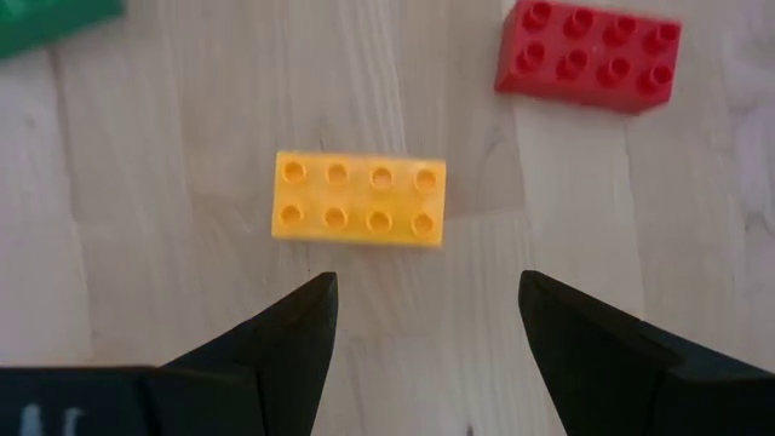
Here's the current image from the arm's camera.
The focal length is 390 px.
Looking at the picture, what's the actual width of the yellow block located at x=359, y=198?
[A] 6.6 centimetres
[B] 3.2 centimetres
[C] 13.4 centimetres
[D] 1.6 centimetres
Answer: B
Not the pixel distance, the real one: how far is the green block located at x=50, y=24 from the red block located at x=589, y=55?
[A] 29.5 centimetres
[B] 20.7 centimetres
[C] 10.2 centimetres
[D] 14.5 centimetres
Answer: B
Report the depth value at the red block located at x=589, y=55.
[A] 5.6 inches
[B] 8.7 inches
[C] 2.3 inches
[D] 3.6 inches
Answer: A
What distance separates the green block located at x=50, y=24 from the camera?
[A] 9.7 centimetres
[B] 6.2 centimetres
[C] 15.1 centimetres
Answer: C
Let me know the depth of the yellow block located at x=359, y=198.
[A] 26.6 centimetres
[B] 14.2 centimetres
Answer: B
